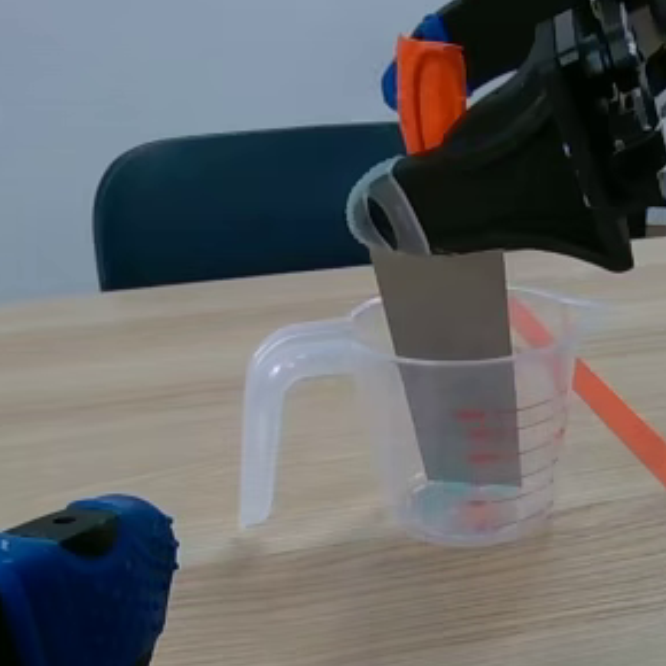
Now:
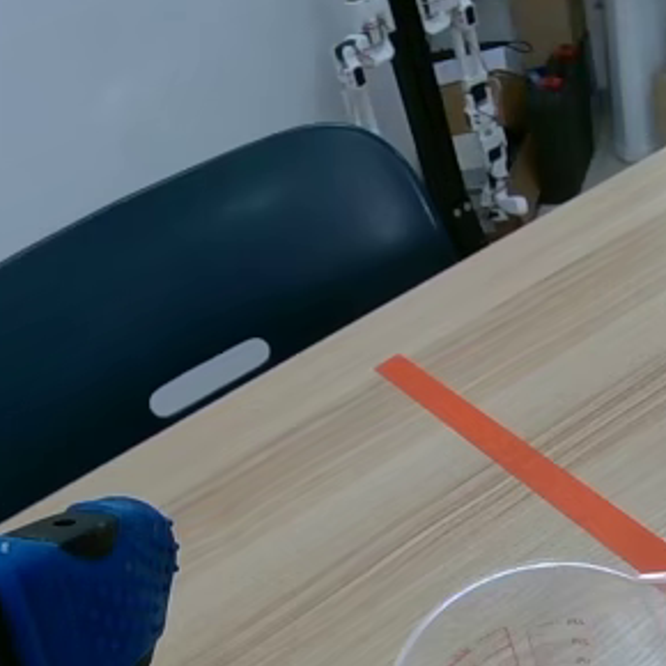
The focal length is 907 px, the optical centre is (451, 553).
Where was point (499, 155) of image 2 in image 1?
out of view
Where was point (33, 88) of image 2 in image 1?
[309, 79]
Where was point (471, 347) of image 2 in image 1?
[552, 286]
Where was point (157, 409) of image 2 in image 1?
hidden
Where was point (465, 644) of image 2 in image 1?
hidden
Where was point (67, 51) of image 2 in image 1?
[347, 63]
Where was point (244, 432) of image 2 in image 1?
[349, 287]
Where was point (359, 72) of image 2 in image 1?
hidden
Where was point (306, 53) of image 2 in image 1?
hidden
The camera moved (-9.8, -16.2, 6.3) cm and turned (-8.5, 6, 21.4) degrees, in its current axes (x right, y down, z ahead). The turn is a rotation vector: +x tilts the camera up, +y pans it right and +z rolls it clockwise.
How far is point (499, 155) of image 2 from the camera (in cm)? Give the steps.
Match in image 1: out of view, so can't triangulate
Estimated depth: about 206.7 cm
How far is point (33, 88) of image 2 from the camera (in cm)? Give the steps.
Match in image 1: (309, 79)
Lens distortion: too large to triangulate
Estimated depth: about 116.3 cm
